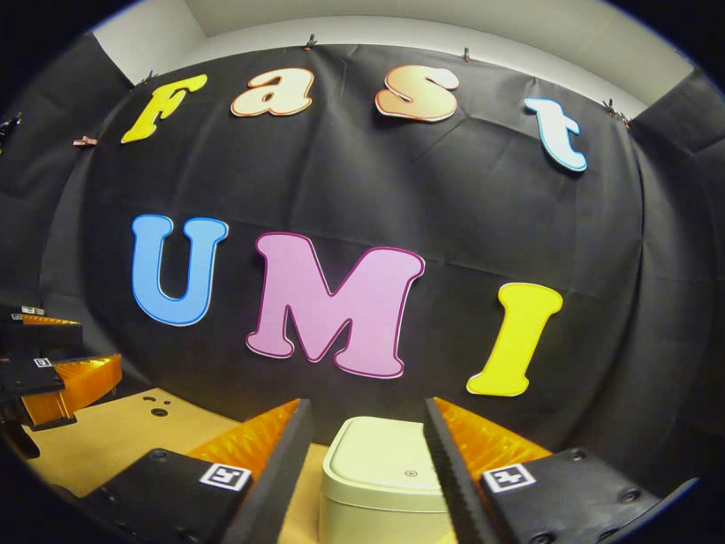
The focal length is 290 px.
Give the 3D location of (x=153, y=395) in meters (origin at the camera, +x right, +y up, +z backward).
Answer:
(-0.633, -0.406, -0.600)

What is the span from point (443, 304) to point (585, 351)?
0.39 meters

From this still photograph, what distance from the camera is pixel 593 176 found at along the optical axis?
19.13 inches

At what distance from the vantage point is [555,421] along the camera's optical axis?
0.51m

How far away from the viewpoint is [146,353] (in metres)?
0.60

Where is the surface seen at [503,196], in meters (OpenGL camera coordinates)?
(0.283, 0.176, -0.505)

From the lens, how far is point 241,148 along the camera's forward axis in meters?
0.54

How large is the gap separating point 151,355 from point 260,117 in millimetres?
752

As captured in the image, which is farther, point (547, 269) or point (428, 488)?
point (547, 269)

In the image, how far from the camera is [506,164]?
0.51 meters

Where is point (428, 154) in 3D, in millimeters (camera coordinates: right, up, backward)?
(131, 269, -520)

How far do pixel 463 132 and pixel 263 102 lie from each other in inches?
18.54

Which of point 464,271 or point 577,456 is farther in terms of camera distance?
point 464,271

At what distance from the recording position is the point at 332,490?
0.690 ft

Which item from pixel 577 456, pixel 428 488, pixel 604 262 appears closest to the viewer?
pixel 577 456

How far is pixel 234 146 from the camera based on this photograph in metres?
0.54

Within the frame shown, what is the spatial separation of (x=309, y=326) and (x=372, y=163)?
38.5 centimetres

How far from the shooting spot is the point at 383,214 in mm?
527

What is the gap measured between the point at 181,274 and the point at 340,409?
0.50 meters

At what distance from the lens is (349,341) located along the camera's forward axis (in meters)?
0.54

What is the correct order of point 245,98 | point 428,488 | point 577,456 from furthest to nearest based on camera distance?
point 245,98, point 428,488, point 577,456

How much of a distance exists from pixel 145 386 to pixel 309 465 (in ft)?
1.94

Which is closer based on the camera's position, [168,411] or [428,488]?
[428,488]
